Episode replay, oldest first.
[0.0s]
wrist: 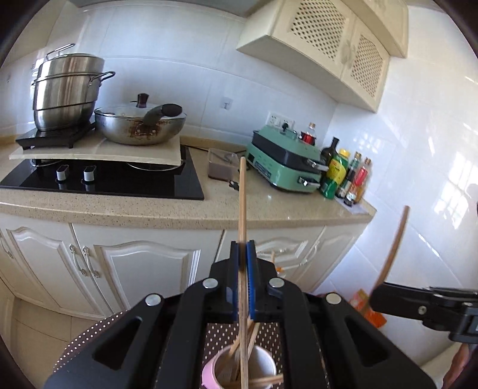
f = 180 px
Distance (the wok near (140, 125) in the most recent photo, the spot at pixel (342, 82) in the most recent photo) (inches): 30.9
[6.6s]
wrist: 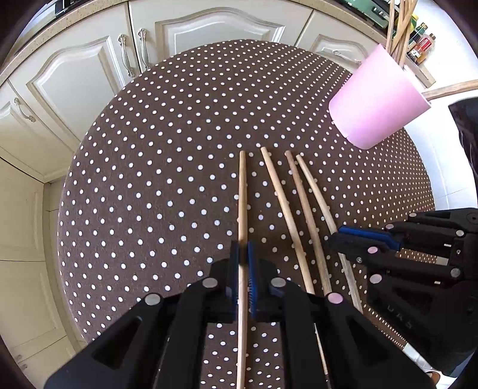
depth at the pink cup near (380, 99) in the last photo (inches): 4.3
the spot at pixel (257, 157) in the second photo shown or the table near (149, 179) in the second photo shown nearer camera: table near (149, 179) in the second photo shown
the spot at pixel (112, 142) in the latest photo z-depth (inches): 4.7
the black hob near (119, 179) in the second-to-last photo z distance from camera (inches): 16.1
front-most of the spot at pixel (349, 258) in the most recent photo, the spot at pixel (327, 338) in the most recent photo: spot at pixel (327, 338) in the most recent photo
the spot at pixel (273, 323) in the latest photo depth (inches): 4.6
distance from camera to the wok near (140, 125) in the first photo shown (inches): 14.4
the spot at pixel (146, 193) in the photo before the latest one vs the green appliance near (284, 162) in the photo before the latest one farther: green appliance near (284, 162) in the photo before the latest one
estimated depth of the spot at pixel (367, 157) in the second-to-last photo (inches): 28.9
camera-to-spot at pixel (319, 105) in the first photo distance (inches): 36.8
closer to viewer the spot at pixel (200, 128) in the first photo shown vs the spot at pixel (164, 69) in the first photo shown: spot at pixel (164, 69) in the first photo shown
